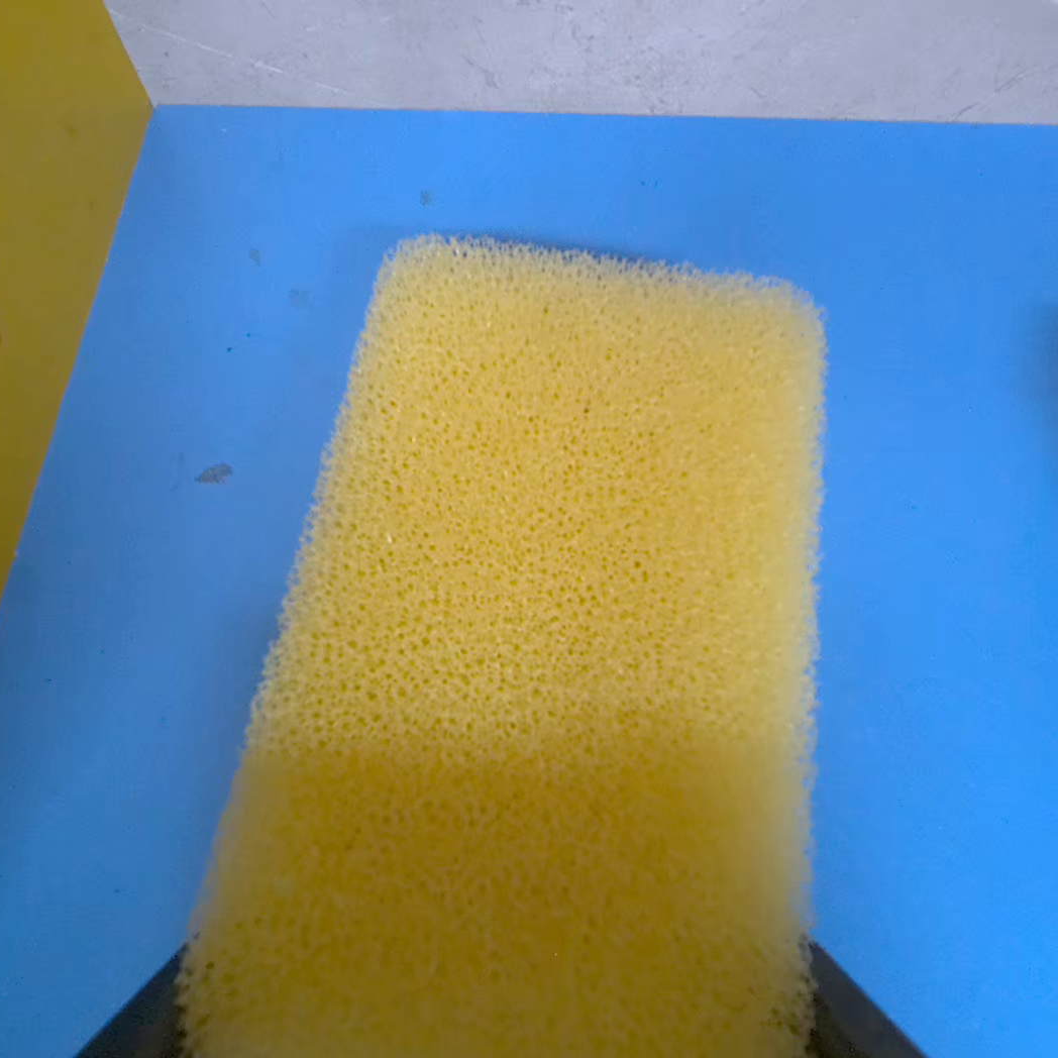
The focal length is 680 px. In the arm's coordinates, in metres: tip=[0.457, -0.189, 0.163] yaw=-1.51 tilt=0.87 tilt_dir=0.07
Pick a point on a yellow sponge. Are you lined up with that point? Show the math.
Yellow sponge: at (531, 629)
Spot straight below the gripper: (486, 963)
Offset right in the image ≈ 0.006 m
Offset up in the image ≈ 0.040 m
Image right, in the arm's axes = (cos(yaw), sin(yaw)) = (cos(-1.51), sin(-1.51)) = (0.061, -0.998)
Image up, in the arm's axes = (-sin(yaw), cos(yaw)) = (0.998, 0.061)
Move = offset right * image right + offset up * image up = 0.006 * (0.061, -0.998) + 0.040 * (0.998, 0.061) = (0.040, -0.004) m
Goal = tip + move = (0.457, -0.189) + (0.040, -0.004) = (0.497, -0.193) m
Length of the move = sqrt(0.040^2 + (-0.004)^2) = 0.040 m
Lined up (within 0.02 m)? 0.040 >= 0.02, so no
